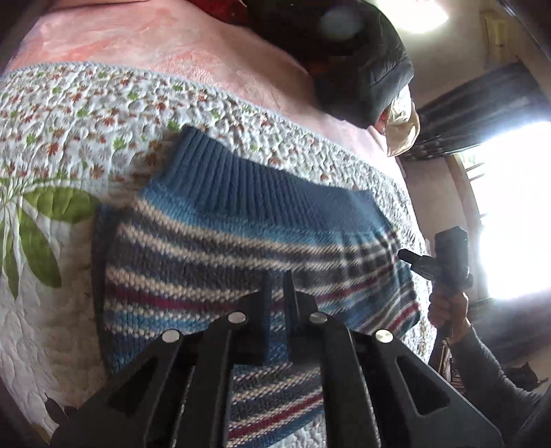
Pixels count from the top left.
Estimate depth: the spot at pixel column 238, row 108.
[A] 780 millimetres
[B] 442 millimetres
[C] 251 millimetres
[C]
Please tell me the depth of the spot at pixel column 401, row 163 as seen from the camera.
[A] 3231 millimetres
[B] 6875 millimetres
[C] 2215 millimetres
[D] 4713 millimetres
[C]
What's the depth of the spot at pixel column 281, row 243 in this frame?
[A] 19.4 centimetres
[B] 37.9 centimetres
[A]
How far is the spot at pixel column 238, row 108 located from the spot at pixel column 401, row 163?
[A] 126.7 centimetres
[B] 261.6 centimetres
[B]
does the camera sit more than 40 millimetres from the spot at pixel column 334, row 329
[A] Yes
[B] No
[A]
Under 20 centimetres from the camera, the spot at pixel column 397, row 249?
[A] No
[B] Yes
[A]
